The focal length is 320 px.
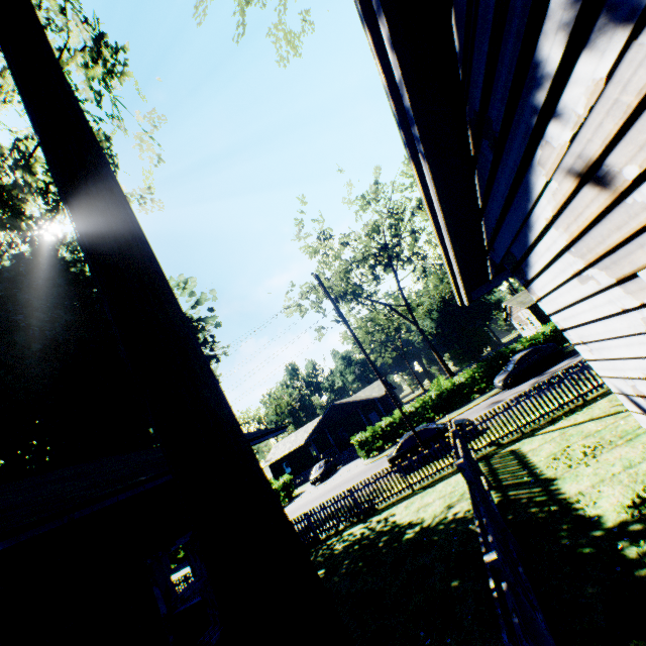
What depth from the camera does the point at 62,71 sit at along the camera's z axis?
194 inches

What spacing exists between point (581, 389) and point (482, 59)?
1394 centimetres

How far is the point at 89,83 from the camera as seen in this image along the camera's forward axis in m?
8.14

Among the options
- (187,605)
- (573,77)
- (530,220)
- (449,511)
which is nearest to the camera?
(573,77)

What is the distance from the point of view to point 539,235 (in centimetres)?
321

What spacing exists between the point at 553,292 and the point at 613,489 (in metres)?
5.69

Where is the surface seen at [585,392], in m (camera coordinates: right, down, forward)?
(9.96, 2.62, 12.23)

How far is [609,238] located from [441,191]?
1.59 meters

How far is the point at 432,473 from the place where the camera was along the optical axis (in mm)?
13625

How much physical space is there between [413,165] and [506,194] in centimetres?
100

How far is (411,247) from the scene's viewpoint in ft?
114

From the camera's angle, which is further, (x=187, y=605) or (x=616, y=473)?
(x=187, y=605)

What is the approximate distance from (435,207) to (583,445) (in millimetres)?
9037

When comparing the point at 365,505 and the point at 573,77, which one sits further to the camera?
the point at 365,505

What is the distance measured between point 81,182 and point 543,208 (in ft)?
16.9

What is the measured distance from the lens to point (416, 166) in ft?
10.7

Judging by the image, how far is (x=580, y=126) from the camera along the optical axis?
2.00 m

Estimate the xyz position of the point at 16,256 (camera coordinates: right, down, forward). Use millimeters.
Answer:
(-10929, -2359, 11523)

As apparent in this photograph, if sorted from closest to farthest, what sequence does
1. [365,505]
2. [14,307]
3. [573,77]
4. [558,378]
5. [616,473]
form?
1. [573,77]
2. [616,473]
3. [14,307]
4. [558,378]
5. [365,505]

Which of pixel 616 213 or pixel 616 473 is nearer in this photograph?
pixel 616 213

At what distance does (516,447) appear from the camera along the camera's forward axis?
38.3ft

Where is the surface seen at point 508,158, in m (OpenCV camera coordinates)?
(1.65, -1.46, 2.88)

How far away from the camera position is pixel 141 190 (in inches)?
429
